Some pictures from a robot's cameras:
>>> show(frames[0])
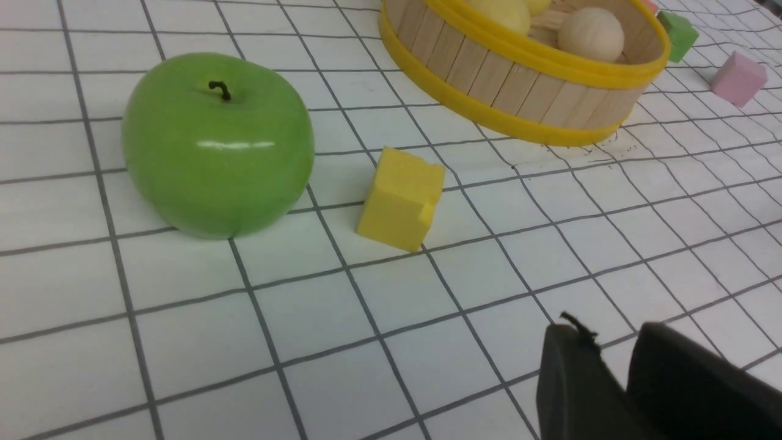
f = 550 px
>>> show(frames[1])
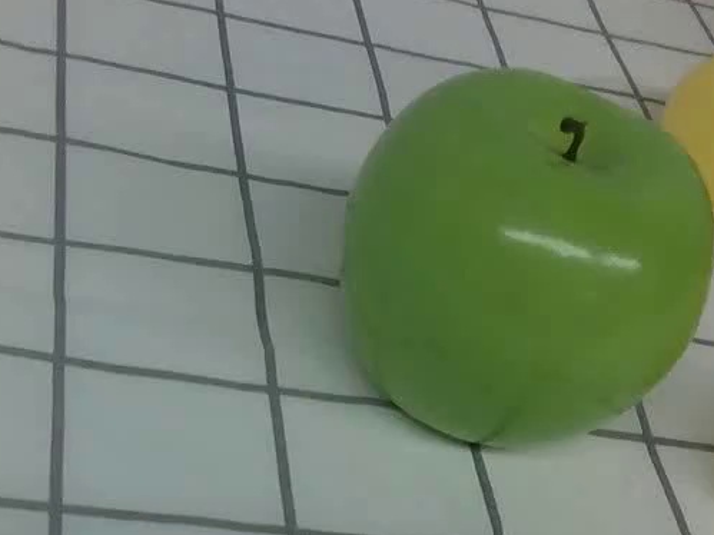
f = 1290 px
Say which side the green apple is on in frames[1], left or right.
right
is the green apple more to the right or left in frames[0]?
left
